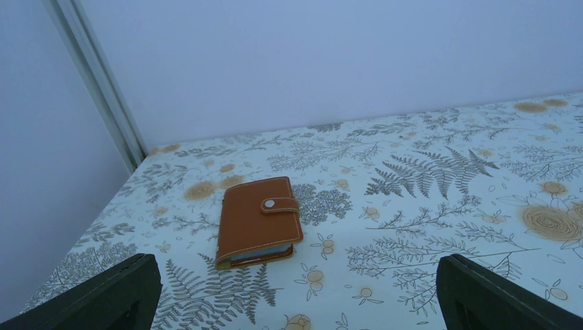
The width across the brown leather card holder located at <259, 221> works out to 3.1 in.
